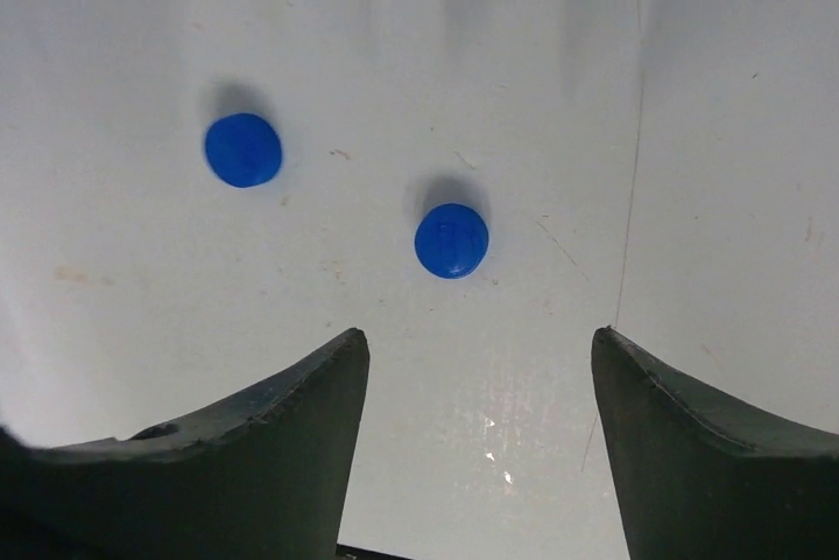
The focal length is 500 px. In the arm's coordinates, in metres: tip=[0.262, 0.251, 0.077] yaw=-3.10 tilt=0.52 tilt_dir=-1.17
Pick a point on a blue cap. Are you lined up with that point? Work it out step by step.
Blue cap: at (450, 236)
Going straight down, the gripper lands at: (514, 256)
Error right in the image ≈ -0.025 m
Error up in the image ≈ 0.011 m
Image right, in the arm's axes = (cos(yaw), sin(yaw)) = (cos(-3.10), sin(-3.10)) = (-0.999, -0.042)
Image up, in the arm's axes = (-sin(yaw), cos(yaw)) = (0.042, -0.999)
Move = error right × image right + error up × image up = -0.025 × (-0.999, -0.042) + 0.011 × (0.042, -0.999) = (0.025, -0.010) m
New position = tip + move = (0.262, 0.251) + (0.025, -0.010) = (0.287, 0.241) m
Distance to move = √(0.025² + (-0.010)²) = 0.027 m
Lined up (within 0.02 m)? 0.027 ≥ 0.02, so no
